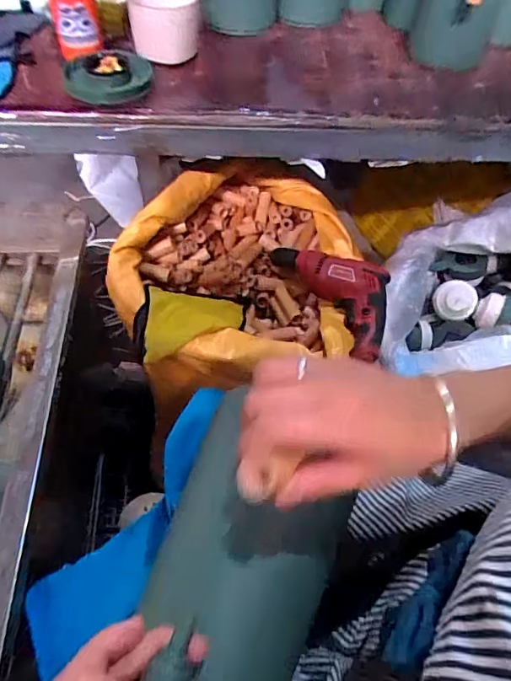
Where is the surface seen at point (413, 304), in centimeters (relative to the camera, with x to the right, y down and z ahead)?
(27.4, -6.2, 81.7)

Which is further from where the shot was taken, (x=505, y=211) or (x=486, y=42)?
(x=486, y=42)

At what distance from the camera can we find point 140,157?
745 millimetres

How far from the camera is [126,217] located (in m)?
1.556

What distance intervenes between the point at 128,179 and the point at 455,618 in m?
1.479

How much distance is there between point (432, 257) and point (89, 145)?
0.598 m

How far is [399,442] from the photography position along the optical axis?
25.9 centimetres

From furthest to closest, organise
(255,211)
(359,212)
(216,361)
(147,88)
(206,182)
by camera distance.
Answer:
(359,212), (255,211), (206,182), (147,88), (216,361)

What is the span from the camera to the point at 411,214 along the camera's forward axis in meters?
1.255

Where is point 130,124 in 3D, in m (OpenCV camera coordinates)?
(-0.182, -0.315, 0.684)

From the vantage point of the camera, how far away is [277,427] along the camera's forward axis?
0.853 feet

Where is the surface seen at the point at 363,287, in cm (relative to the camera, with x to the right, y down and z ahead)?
(17.0, -8.3, 74.4)

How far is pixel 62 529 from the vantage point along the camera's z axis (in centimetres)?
85.8

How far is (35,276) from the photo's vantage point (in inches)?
32.95

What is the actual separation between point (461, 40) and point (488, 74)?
92mm

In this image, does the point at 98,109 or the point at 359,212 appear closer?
the point at 98,109

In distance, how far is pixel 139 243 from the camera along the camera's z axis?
28.83 inches

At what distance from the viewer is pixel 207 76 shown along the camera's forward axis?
0.767 m

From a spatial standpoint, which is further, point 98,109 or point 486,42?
point 486,42

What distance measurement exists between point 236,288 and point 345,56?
501mm

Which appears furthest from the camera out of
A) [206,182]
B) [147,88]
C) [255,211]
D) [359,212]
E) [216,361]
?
[359,212]

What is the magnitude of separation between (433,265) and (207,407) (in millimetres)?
527
